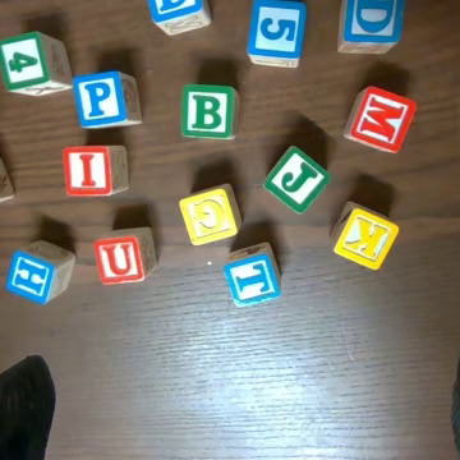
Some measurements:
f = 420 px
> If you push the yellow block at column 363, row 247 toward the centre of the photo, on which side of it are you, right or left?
right
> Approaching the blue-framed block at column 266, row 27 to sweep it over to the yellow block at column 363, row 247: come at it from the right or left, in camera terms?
left
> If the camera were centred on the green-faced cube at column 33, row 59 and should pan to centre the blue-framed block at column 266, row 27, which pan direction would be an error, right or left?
left
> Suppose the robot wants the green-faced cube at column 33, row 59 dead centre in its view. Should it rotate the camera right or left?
left
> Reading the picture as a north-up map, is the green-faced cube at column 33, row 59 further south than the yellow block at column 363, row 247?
no
